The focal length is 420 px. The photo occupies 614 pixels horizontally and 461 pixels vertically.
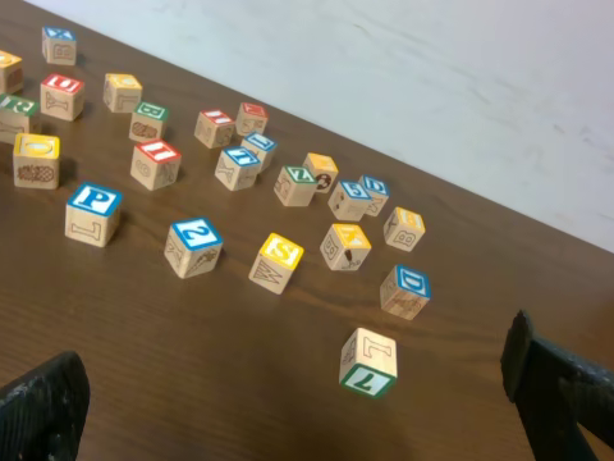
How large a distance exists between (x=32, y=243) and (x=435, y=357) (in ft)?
1.037

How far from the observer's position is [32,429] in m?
0.073

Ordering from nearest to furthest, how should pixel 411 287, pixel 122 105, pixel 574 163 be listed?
1. pixel 411 287
2. pixel 122 105
3. pixel 574 163

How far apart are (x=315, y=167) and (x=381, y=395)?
0.797 feet

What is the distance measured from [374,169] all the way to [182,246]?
34.3cm

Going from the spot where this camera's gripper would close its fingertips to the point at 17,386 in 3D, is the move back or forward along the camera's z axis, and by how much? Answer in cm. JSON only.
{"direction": "back", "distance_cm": 2.2}

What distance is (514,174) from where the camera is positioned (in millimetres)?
610

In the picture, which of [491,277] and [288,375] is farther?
[491,277]

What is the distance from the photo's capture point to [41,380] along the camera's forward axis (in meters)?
0.077

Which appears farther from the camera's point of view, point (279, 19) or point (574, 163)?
point (574, 163)

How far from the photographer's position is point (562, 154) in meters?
0.584

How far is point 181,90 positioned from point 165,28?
0.346 ft

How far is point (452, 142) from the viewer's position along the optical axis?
59.7cm

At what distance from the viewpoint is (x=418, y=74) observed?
552 millimetres

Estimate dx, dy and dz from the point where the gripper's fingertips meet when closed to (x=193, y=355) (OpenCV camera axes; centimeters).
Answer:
(-6.7, 4.5, 16.7)

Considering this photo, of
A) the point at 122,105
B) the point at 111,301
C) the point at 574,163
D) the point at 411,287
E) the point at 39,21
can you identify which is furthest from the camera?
the point at 574,163

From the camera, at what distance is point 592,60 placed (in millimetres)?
515

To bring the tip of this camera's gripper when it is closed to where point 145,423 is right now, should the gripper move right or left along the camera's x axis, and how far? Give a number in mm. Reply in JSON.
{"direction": "left", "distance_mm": 83}

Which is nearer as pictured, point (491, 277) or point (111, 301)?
point (111, 301)

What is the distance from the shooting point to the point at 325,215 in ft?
1.438

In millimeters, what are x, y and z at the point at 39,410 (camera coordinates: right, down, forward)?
(-50, 34, 75)

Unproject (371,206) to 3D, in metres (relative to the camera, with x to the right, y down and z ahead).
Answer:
(0.070, -0.026, 0.456)

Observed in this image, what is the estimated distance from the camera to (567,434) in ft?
0.272

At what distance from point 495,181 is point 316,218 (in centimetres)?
33.3

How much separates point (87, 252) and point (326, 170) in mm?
255

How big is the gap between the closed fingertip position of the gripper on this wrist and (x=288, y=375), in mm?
193

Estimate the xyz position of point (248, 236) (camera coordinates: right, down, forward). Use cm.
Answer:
(-5.2, 0.5, 36.7)
